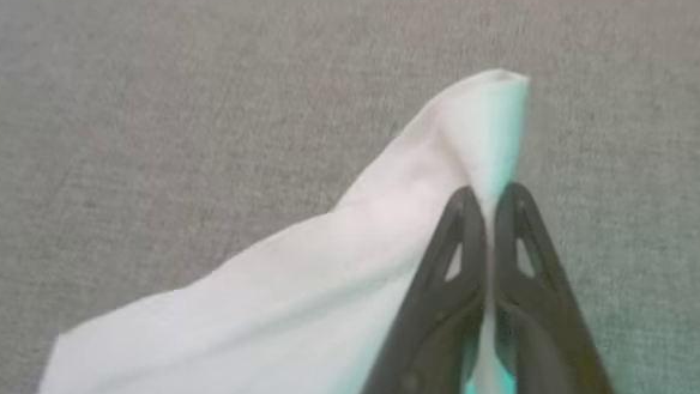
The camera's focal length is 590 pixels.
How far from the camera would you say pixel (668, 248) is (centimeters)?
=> 13.2 centimeters.
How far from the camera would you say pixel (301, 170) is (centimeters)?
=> 16.6 centimeters.
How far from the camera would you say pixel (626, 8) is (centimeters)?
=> 17.0 centimeters.
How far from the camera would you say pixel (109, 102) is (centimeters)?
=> 19.5 centimeters.
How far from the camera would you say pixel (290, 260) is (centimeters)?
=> 15.1 centimeters.
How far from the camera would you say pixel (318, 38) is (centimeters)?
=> 18.9 centimeters.
